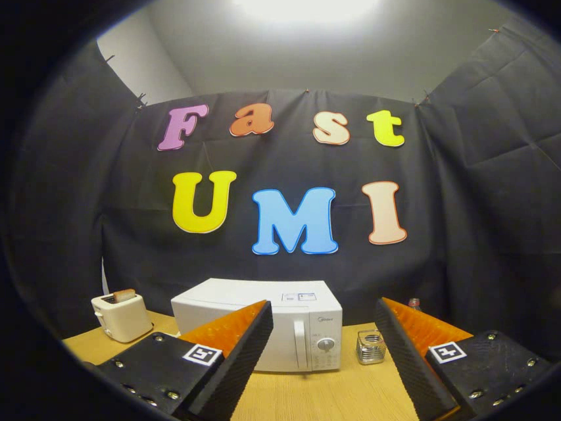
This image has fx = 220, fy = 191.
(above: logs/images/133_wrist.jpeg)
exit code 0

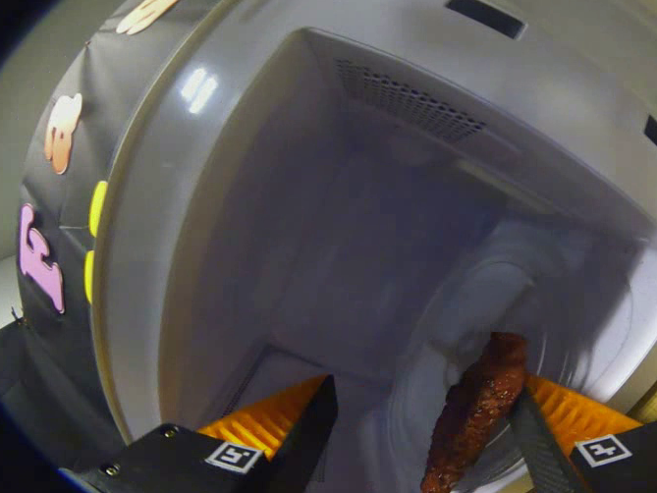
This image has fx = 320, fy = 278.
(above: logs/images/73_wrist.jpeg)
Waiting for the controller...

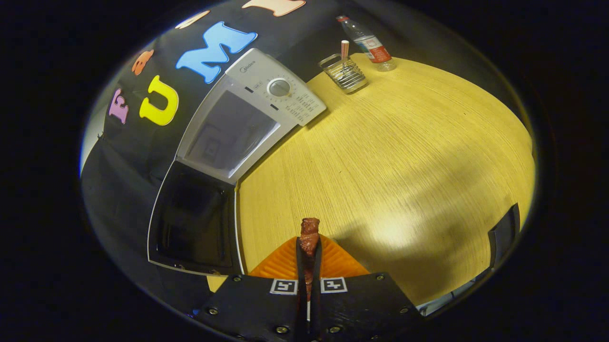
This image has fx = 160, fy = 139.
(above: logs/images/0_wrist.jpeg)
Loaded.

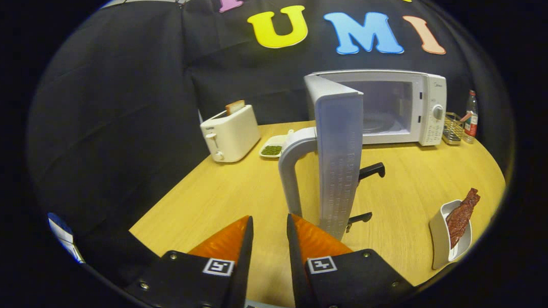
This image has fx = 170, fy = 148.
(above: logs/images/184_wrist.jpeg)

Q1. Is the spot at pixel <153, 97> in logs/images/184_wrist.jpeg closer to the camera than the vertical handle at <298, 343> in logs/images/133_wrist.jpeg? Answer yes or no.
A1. No.

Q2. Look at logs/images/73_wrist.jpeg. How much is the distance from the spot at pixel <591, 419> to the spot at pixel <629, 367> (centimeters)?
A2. 3.0

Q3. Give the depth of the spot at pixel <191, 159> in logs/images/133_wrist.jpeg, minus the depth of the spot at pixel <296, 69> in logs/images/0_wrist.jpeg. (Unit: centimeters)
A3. 53.1

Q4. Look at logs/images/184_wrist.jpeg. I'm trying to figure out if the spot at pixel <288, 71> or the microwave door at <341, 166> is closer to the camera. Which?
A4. microwave door at <341, 166>

